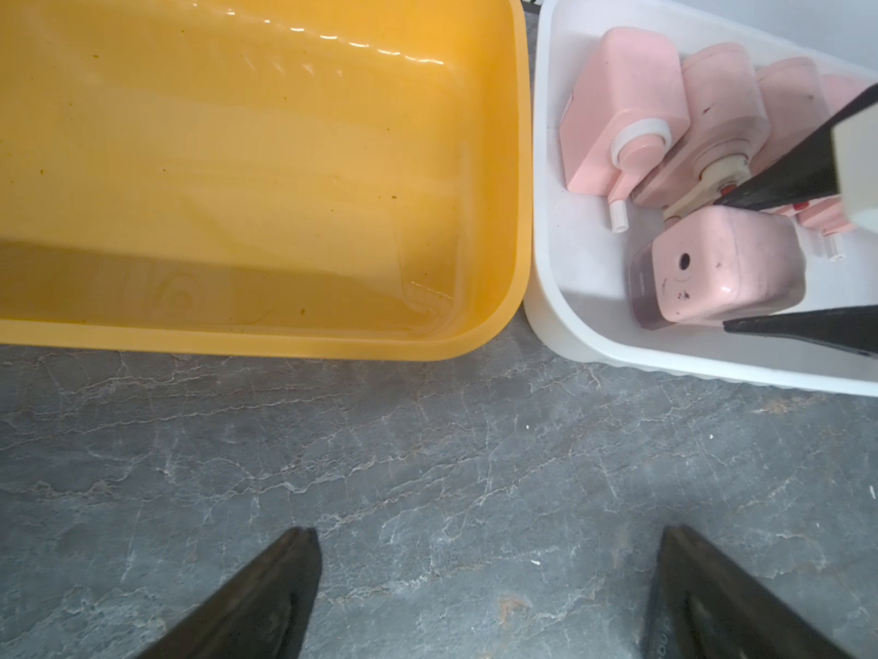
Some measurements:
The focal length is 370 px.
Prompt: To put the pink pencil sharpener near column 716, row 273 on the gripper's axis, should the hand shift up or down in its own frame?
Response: up

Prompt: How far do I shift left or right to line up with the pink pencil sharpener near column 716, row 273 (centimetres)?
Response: right: 12.4 centimetres

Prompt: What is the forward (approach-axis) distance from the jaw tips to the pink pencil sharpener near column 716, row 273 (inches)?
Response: 5.1 inches

